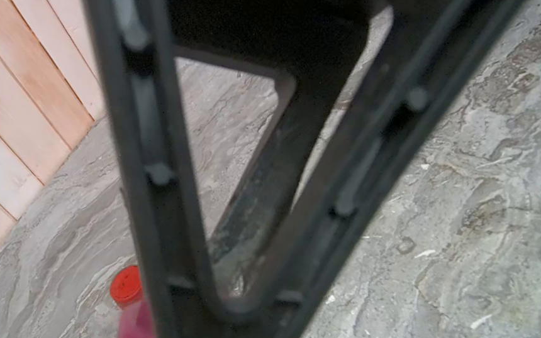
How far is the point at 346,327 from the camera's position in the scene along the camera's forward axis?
27.1 cm

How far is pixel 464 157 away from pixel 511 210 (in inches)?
2.19

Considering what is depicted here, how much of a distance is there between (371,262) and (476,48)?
0.834ft

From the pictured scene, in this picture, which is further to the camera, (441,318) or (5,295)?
(5,295)

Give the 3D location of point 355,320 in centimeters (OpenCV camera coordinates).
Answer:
(5.3, 9.3, 27.4)

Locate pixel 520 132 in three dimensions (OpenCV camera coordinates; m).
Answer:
(0.177, -0.020, 0.348)

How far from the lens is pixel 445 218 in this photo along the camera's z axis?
312 millimetres

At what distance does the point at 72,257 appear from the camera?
0.399 meters

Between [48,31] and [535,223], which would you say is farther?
[48,31]

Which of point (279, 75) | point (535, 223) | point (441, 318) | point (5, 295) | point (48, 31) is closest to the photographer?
point (279, 75)

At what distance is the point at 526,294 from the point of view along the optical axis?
26.0 cm

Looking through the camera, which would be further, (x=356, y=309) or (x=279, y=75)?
(x=356, y=309)

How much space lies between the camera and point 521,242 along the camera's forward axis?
28.4 centimetres

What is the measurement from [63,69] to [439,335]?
55.8cm

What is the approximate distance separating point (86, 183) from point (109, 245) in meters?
0.121

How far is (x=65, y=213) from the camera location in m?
0.456

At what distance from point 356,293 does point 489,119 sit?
0.174m

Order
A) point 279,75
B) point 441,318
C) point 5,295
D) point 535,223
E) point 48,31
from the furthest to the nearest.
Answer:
point 48,31 → point 5,295 → point 535,223 → point 441,318 → point 279,75

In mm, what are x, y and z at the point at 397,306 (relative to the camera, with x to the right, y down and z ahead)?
(78, 83, 273)

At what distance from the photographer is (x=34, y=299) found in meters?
0.372

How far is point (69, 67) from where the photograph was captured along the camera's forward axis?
1.945 feet

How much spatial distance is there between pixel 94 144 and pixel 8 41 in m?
0.156

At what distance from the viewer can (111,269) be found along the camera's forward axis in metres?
0.372
